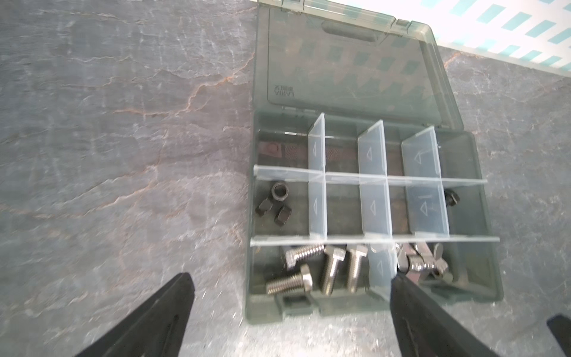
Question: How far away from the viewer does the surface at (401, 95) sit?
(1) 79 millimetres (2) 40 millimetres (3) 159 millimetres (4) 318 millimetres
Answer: (4)

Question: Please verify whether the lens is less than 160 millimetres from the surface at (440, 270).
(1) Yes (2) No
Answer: (2)

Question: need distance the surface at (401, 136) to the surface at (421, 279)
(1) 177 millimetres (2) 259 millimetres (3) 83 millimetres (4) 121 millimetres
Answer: (1)

